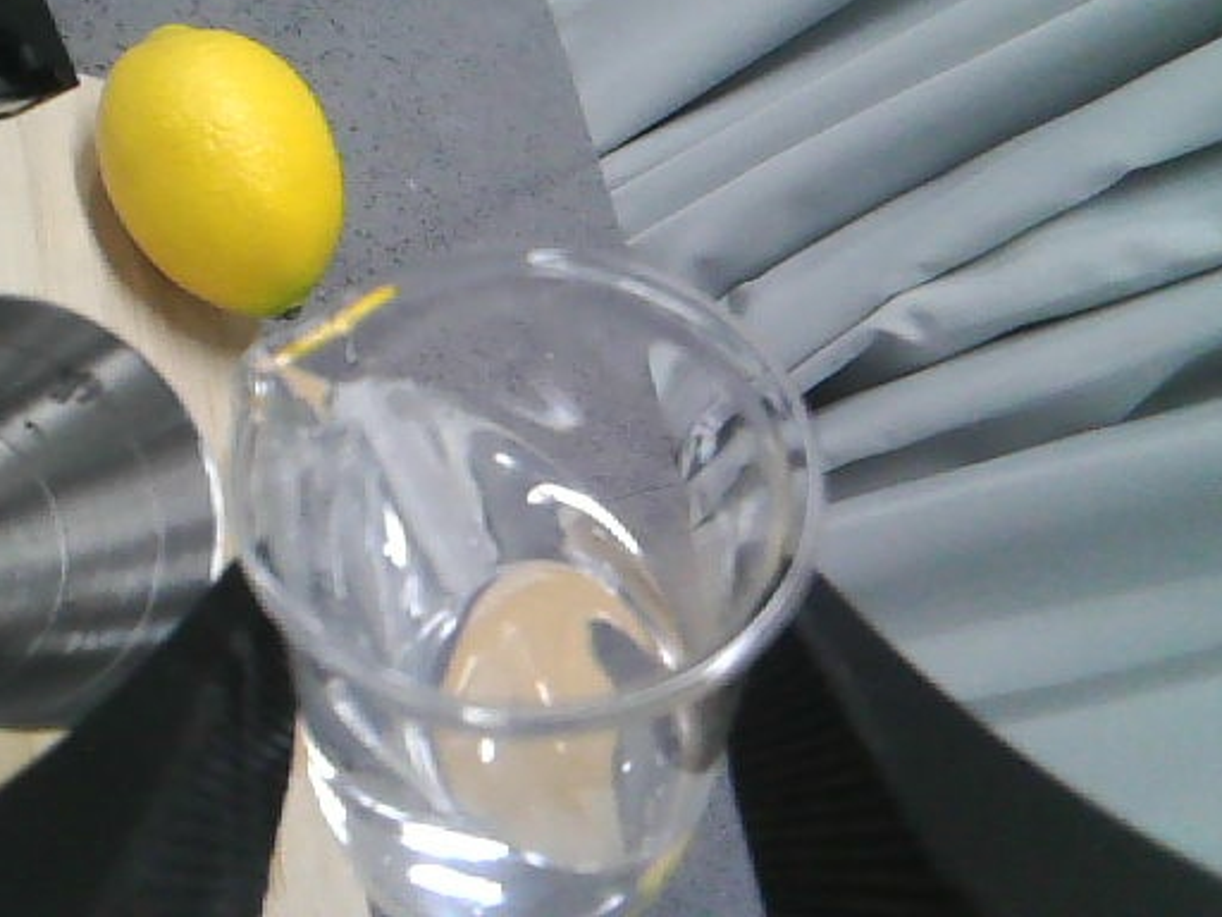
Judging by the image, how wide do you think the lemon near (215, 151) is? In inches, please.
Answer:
3.1 inches
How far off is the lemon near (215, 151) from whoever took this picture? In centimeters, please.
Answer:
30.9 centimeters
